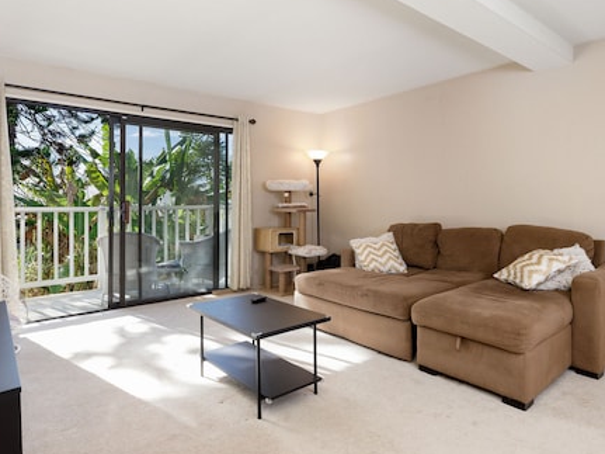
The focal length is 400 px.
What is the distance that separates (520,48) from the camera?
2796 millimetres

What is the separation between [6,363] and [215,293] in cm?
330

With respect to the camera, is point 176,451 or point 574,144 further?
point 574,144

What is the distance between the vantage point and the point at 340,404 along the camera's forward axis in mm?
2156

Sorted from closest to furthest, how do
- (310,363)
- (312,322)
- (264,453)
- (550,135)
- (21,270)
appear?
(264,453) → (312,322) → (310,363) → (550,135) → (21,270)

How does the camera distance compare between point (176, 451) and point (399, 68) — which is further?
point (399, 68)

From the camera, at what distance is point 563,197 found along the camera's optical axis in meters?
3.17

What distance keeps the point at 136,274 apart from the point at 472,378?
10.9ft

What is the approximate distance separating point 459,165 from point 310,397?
2.69m

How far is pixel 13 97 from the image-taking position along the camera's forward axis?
11.3 feet

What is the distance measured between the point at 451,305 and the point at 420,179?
83.1 inches

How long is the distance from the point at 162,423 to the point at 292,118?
4017 millimetres

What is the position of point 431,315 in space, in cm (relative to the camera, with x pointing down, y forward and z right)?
(54, 244, 80)

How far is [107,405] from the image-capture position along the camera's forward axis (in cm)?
218

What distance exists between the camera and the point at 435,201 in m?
4.08

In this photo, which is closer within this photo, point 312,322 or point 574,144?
point 312,322

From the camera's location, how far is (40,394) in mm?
2310

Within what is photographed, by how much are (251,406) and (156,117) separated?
10.4ft

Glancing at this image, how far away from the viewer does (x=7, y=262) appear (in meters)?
3.40

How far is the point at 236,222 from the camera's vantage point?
4669mm

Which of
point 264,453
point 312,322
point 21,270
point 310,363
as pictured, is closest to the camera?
point 264,453

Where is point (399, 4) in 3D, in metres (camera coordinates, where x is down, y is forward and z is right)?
(-1.43, 2.48, 0.62)

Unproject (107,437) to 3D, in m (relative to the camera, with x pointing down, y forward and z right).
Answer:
(0.96, 1.90, -0.89)
